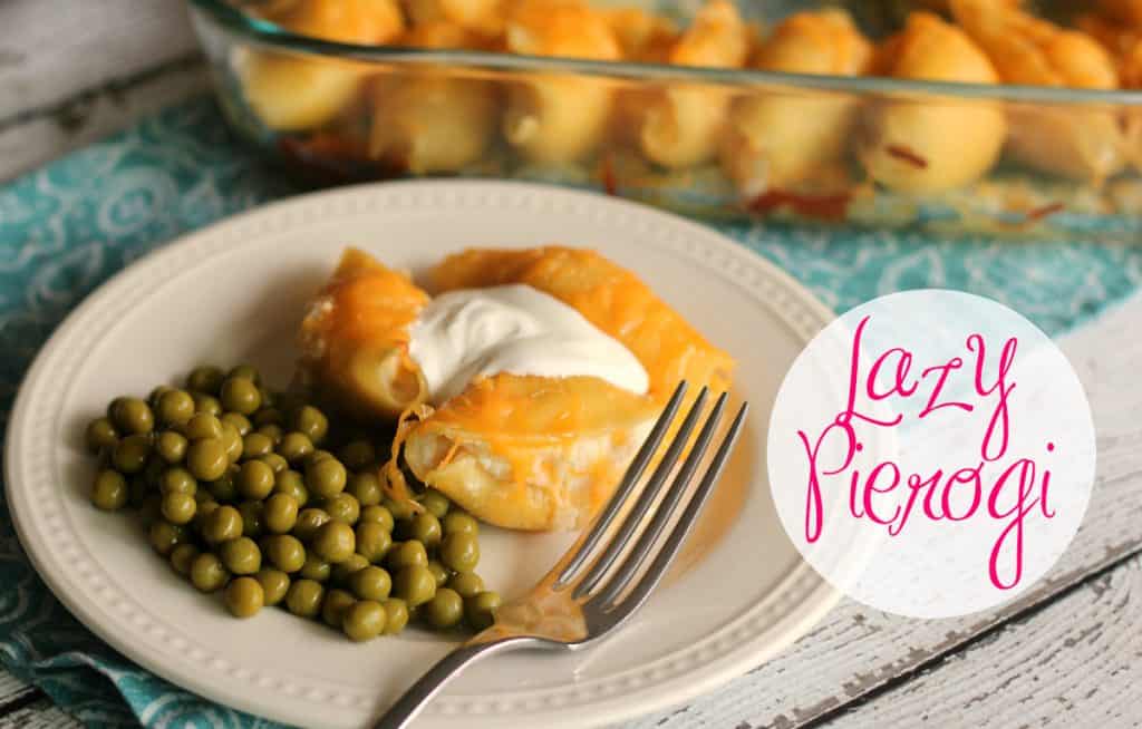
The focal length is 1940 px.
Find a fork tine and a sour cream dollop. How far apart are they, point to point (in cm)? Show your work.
Fork tine: pixel (663, 508), depth ≈ 43.0 cm
Sour cream dollop: pixel (514, 341), depth ≈ 46.3 cm
Offset across the image ≈ 5.1 cm
Depth offset = 46.3 - 43.0 = 3.3 cm
Distance = √(offset across the image² + depth offset²) = √(5.1² + 3.3²) = 6.1 cm
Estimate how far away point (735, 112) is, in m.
0.549
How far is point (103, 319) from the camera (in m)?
0.490
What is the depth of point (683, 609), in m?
0.421
